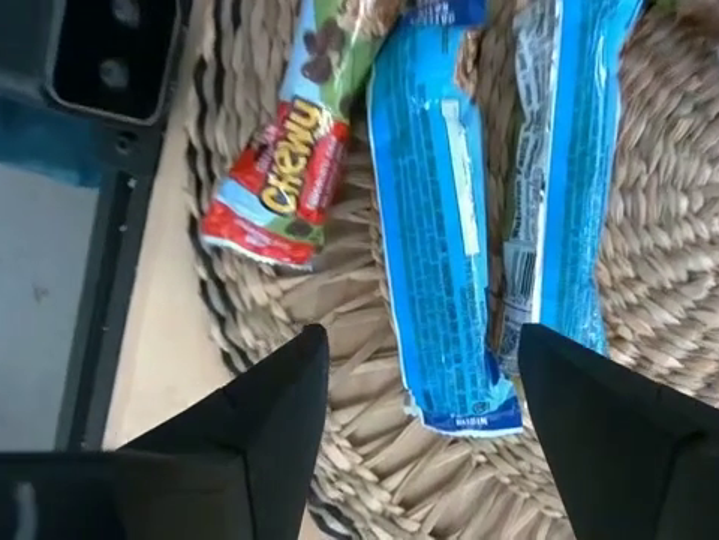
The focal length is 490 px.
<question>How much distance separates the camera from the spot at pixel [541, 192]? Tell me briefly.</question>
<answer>Maybe 13.1 centimeters.</answer>
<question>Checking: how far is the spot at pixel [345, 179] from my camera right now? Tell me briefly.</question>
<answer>Depth: 16.1 centimeters.</answer>
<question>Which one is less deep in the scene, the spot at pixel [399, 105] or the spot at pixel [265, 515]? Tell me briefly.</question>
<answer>Closer: the spot at pixel [265, 515]</answer>
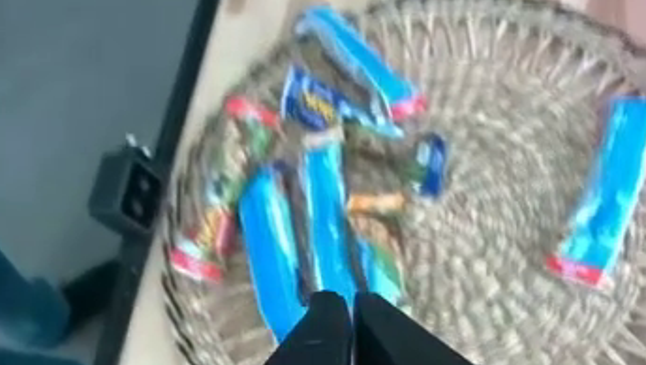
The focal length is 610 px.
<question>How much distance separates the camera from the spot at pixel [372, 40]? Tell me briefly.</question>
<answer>Maybe 47.4 centimeters.</answer>
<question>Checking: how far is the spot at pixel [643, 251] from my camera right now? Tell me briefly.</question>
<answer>Depth: 36.5 centimeters.</answer>
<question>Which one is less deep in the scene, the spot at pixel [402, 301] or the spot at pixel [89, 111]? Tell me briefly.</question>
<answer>Closer: the spot at pixel [402, 301]</answer>
